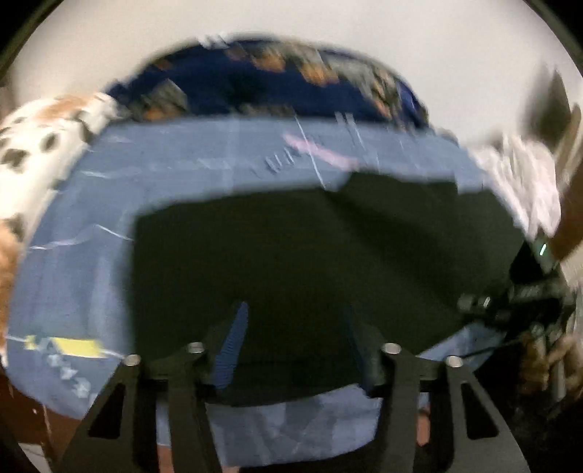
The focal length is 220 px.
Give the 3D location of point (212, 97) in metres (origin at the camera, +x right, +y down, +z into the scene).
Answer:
(-0.156, -0.288, 0.342)

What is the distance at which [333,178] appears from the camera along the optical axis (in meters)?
0.308

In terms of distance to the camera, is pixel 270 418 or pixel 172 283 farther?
pixel 172 283

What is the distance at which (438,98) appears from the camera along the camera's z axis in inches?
23.16

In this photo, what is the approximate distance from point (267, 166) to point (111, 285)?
0.797 ft

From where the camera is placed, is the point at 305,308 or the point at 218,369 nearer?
the point at 218,369

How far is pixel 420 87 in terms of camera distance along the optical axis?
1.796ft

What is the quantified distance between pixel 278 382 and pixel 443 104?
1022 millimetres

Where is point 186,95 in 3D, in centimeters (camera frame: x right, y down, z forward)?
(-20.5, -29.1, 32.3)

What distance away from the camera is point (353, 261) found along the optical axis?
20.9 centimetres

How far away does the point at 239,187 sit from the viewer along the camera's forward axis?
263mm

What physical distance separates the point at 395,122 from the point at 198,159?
19.72 inches

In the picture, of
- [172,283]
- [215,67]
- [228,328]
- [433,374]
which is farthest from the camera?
[215,67]

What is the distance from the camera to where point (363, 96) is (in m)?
0.404

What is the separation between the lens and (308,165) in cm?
31.5

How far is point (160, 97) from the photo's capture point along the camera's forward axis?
312mm

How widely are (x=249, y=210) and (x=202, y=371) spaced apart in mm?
177

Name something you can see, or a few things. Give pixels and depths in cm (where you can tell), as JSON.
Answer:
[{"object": "black pants", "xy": [310, 255]}, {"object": "blue bed sheet", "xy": [182, 167], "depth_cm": 26.8}, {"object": "navy dog-print blanket", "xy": [255, 84], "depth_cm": 34.6}]
